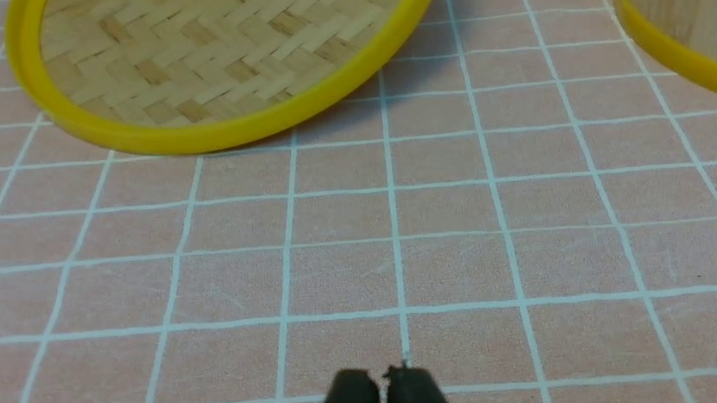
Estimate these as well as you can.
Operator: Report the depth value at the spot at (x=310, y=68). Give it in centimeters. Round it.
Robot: 41 centimeters
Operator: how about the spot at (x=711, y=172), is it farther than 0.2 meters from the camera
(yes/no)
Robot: yes
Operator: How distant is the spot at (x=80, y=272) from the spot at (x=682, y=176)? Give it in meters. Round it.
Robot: 0.27 meters
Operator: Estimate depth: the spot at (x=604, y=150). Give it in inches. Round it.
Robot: 15 inches
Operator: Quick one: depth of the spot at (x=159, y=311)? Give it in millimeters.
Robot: 317 millimeters
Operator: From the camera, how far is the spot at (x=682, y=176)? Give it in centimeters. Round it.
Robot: 36 centimeters
